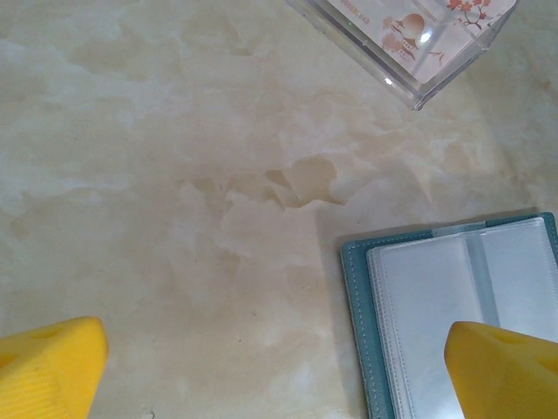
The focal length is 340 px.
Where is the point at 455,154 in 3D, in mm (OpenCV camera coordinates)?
(116, -37, 217)

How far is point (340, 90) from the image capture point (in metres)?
0.198

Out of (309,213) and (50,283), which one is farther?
(309,213)

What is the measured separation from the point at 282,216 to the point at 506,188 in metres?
0.161

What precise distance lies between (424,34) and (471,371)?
0.590 ft

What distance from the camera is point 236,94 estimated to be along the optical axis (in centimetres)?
17.7

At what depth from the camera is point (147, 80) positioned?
0.538ft

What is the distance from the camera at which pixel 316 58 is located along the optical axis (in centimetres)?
19.6

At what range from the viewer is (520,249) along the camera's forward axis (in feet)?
0.682

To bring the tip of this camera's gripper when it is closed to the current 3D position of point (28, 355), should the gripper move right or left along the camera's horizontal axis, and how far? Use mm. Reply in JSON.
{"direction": "left", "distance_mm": 51}

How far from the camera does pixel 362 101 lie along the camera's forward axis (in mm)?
201

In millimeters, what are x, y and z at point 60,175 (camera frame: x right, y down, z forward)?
(-91, -16, 145)

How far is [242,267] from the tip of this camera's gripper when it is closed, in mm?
71

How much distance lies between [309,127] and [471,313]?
13.6 centimetres

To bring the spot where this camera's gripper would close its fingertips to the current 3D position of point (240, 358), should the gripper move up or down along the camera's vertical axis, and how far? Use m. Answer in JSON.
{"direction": "down", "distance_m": 0.032}

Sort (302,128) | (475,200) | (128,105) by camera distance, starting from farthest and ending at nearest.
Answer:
1. (475,200)
2. (302,128)
3. (128,105)

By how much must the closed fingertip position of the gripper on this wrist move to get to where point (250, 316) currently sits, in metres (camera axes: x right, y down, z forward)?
(-0.011, 0.014, 0.066)

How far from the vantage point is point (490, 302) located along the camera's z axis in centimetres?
19.3

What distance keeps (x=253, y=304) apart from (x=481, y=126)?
19.3 centimetres

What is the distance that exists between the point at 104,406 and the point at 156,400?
0.020 meters

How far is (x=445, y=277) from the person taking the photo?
18.6 cm

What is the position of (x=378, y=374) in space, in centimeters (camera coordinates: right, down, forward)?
(5.2, 8.0, 16.9)

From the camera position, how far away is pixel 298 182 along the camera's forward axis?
179 millimetres

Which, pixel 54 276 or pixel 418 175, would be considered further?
pixel 418 175

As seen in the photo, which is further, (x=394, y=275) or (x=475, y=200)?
(x=475, y=200)

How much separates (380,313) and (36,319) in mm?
153

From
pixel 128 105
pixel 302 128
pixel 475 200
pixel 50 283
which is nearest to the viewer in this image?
pixel 50 283
